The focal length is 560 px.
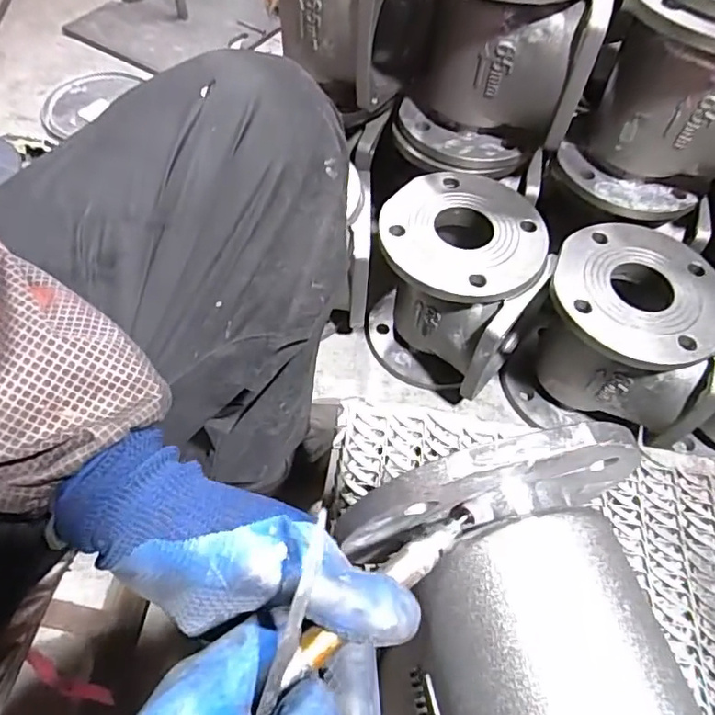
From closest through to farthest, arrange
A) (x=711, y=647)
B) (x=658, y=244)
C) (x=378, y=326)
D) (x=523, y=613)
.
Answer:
(x=523, y=613) < (x=711, y=647) < (x=658, y=244) < (x=378, y=326)

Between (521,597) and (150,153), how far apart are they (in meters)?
0.278

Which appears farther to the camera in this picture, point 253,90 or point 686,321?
point 686,321

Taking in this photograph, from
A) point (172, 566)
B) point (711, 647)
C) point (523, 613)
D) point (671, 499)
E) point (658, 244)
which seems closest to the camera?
point (172, 566)

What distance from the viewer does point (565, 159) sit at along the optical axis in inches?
25.26

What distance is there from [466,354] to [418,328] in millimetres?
79

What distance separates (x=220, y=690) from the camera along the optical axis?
20.1cm

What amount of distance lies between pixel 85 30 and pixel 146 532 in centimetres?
123.4

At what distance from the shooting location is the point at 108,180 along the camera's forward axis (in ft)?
0.928

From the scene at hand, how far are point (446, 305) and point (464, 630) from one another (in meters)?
0.390

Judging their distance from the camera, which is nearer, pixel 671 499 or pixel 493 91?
pixel 671 499

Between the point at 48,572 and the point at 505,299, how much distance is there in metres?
0.451

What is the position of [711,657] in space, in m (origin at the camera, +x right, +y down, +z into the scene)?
(0.249, 0.211, 0.397)

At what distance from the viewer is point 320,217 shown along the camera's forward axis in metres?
0.321

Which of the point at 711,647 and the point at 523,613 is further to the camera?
the point at 711,647

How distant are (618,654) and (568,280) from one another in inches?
15.98

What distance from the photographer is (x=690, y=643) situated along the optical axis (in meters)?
0.401

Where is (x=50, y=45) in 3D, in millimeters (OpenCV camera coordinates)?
(-602, -611, 1107)

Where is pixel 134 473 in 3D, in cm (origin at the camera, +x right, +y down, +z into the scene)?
(-9.4, 4.9, 23.9)

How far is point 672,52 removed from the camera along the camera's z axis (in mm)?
507

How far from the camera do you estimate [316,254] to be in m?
0.327

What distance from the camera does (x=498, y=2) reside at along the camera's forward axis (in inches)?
20.47

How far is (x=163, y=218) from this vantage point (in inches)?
11.19
